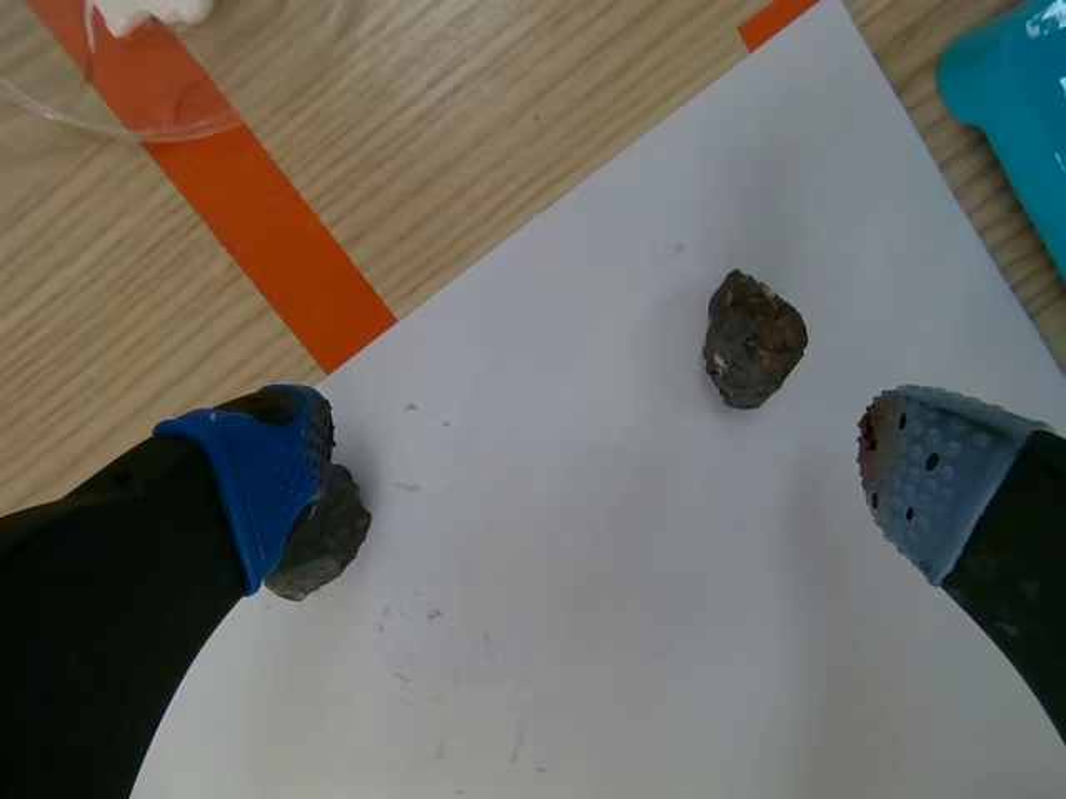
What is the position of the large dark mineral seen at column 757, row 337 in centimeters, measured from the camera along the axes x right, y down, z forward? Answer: (4.3, -1.5, 12.9)
